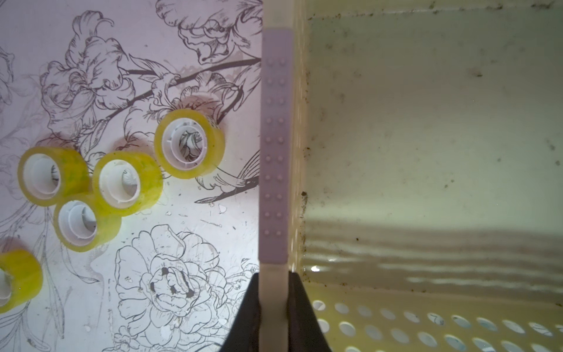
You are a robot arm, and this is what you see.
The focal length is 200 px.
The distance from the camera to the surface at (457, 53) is 13.6 cm.
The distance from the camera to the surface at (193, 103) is 16.4 cm.
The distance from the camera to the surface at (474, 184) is 13.9 cm.
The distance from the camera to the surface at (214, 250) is 16.9 cm.
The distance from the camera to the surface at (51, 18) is 17.3 cm.
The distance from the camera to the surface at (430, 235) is 14.5 cm.
